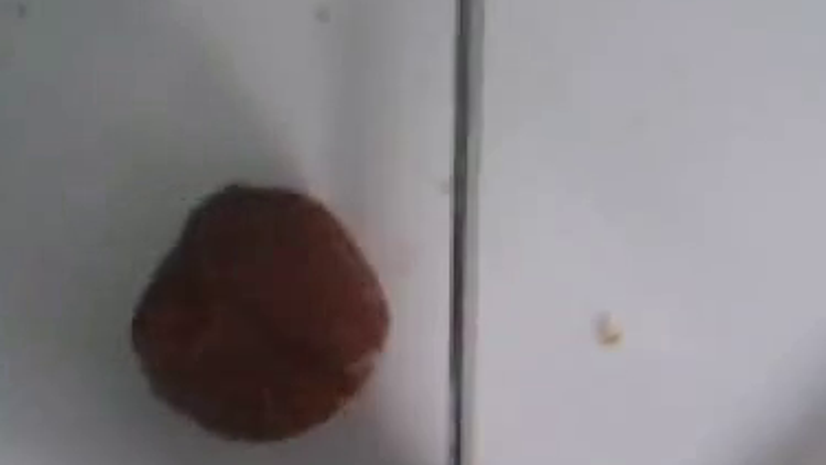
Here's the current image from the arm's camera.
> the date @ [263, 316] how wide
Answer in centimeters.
2.3 centimeters
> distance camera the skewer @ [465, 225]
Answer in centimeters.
11.2 centimeters
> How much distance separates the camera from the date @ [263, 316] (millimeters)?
102 millimeters
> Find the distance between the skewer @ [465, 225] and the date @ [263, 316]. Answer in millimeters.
24 millimeters
